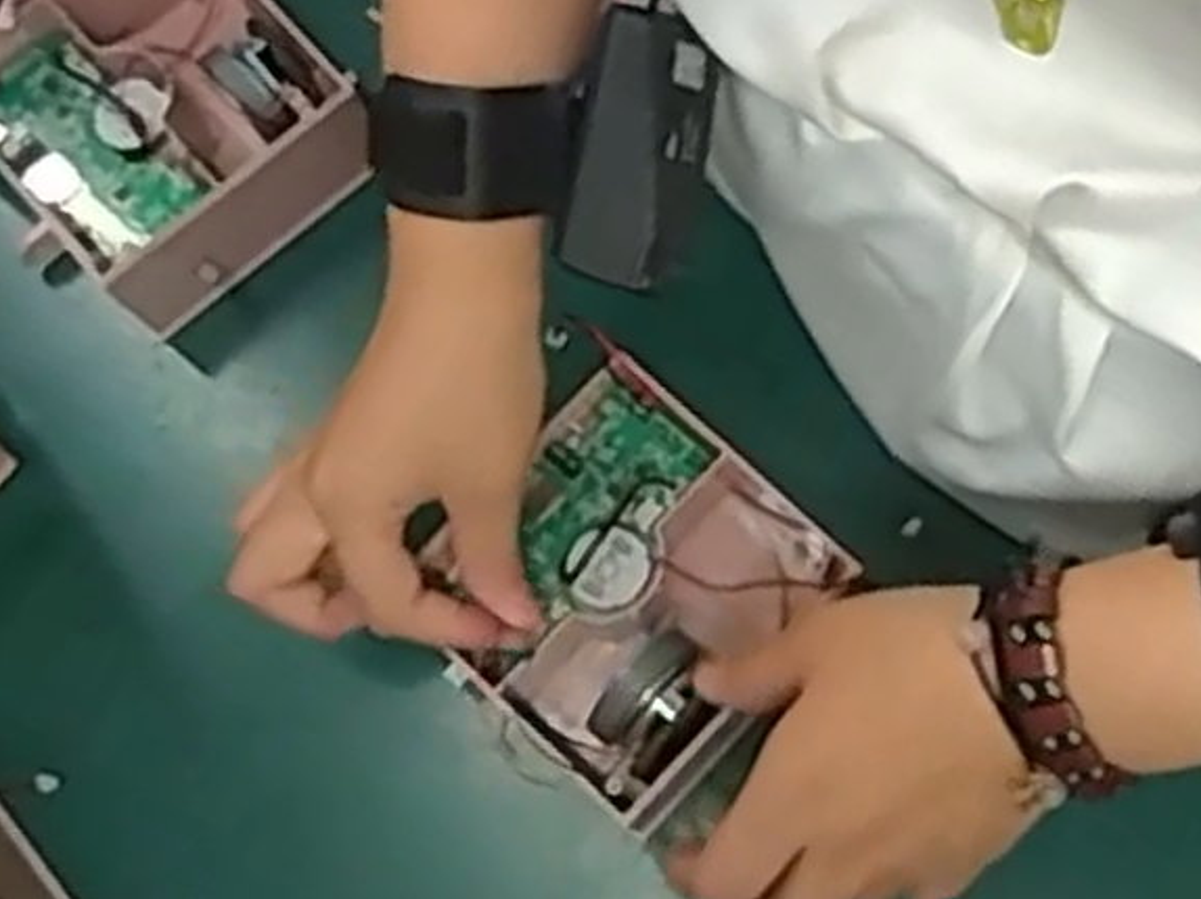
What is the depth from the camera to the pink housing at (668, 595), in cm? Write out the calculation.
Edges: (605, 347), (658, 853)
True size across the view ~ 15.4 cm
Apparent size = sqrt((658 - 605)**2 + (853 - 347)**2) = 509 px
Focal length ~ 1650 px
Distance = focal length * true size / apparent size = 1650 * 15.4 / 509 = 49.9 cm
